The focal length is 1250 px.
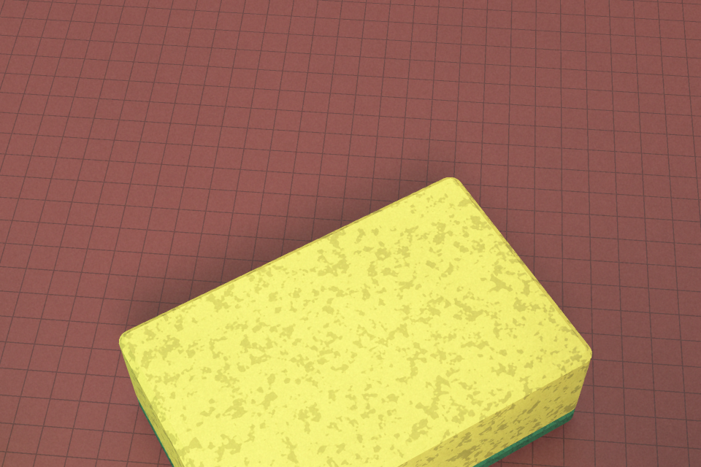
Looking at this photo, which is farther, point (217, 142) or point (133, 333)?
point (217, 142)

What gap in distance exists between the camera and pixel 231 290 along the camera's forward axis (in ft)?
1.15

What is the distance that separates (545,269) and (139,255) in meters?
0.13

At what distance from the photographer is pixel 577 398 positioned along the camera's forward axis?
360 mm

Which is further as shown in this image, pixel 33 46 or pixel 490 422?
pixel 33 46

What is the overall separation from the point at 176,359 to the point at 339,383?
4.5 centimetres

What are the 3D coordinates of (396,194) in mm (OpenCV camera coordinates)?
(16, -13, 418)

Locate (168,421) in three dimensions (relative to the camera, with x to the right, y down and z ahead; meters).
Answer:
(-0.048, 0.050, 0.329)

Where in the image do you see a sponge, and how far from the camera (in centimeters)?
(365, 350), 34.0 centimeters

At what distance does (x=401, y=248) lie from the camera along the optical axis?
35.8 cm

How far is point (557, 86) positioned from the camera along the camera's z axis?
444mm

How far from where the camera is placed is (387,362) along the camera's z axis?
1.108 feet

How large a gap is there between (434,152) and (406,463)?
0.14m

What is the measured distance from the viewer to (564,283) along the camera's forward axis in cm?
39.8

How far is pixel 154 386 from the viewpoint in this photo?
0.33 meters

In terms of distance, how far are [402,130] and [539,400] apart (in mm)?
127

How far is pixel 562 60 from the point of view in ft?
1.48
